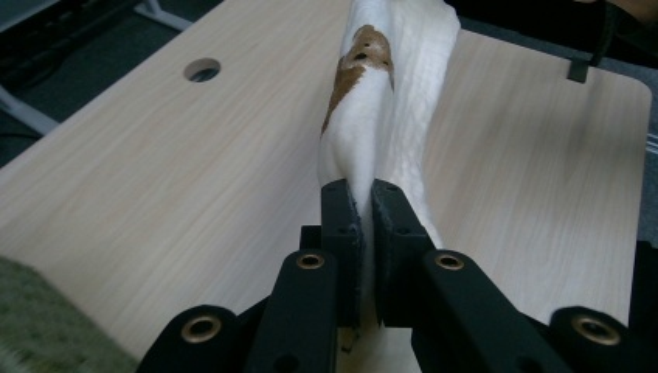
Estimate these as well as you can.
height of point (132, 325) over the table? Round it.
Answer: 0 in.
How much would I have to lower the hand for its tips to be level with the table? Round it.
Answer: 8 in.
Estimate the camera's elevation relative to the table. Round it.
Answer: 11 in.
